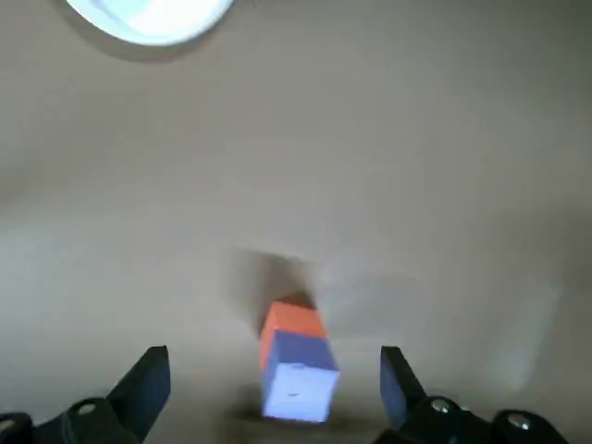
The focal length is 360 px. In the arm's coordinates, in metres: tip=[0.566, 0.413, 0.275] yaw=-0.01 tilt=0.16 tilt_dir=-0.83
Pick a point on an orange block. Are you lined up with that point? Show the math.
Orange block: pixel (293, 324)
Spot straight below the gripper: (264, 217)
Gap right in the image ~ 0.028 m
Gap up in the image ~ -0.113 m
Image right, in the arm's axes = (cos(yaw), sin(yaw)) = (cos(-0.01), sin(-0.01)) = (1.000, -0.010)
Image up, in the arm's axes = (-sin(yaw), cos(yaw)) = (0.010, 1.000)
Move = gap right * image right + gap up * image up = 0.028 * (1.000, -0.010) + (-0.113) * (0.010, 1.000) = (0.027, -0.113) m
Goal = tip + move = (0.566, 0.413) + (0.027, -0.113) = (0.593, 0.300) m
Distance to move = sqrt(0.027**2 + (-0.113)**2) = 0.116 m
Lined up (within 0.02 m)? 0.116 >= 0.02, so no
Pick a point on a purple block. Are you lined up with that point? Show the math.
Purple block: pixel (298, 386)
Spot straight below the gripper: (264, 217)
Gap right in the image ~ 0.025 m
Gap up in the image ~ -0.139 m
Image right, in the arm's axes = (cos(yaw), sin(yaw)) = (cos(-0.01), sin(-0.01)) = (1.000, -0.010)
Image up, in the arm's axes = (-sin(yaw), cos(yaw)) = (0.010, 1.000)
Move = gap right * image right + gap up * image up = 0.025 * (1.000, -0.010) + (-0.139) * (0.010, 1.000) = (0.024, -0.139) m
Goal = tip + move = (0.566, 0.413) + (0.024, -0.139) = (0.590, 0.274) m
Distance to move = sqrt(0.024**2 + (-0.139)**2) = 0.141 m
Lined up (within 0.02 m)? 0.141 >= 0.02, so no
